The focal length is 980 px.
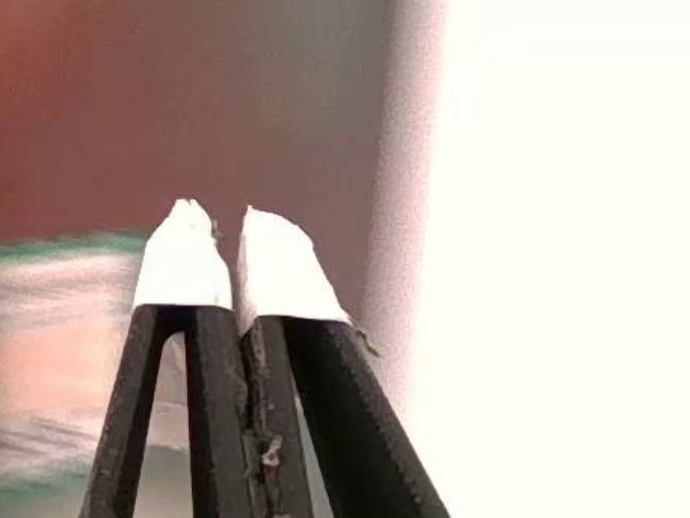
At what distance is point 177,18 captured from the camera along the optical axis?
0.379 metres

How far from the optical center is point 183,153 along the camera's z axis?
15.56 inches

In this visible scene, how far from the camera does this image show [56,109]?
354mm

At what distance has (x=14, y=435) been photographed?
371mm

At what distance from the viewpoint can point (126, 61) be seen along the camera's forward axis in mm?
369

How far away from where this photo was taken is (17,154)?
34.8 cm
